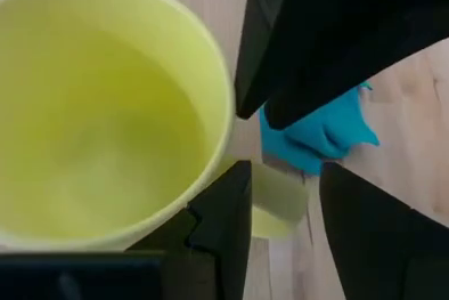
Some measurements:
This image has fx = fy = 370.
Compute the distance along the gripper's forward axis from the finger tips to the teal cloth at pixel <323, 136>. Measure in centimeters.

21.7

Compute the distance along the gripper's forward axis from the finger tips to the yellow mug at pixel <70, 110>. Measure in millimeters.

33

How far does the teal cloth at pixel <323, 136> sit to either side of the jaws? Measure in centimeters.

5.3 right

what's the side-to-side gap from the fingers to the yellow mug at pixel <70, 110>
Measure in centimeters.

7.9 left

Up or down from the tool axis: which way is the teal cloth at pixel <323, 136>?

down

